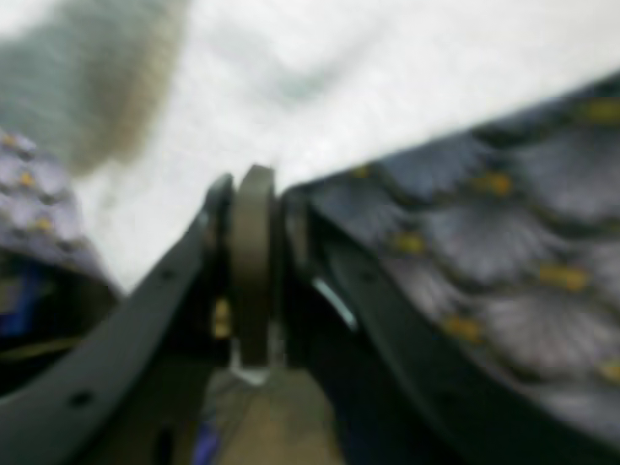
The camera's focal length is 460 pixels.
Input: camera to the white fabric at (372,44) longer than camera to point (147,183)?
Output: no
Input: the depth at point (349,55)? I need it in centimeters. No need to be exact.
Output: about 15 cm
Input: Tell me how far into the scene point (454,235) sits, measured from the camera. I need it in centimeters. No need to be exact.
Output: about 14 cm
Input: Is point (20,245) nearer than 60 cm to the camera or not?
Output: yes
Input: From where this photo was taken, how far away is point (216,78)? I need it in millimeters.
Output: about 173 mm
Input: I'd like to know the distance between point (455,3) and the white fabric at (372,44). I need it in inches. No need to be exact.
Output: about 1 in
